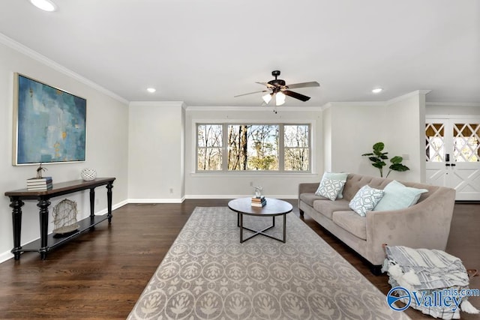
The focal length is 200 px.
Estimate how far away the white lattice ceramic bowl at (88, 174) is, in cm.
311.3
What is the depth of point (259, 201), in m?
2.875
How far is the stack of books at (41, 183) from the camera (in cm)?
225.8
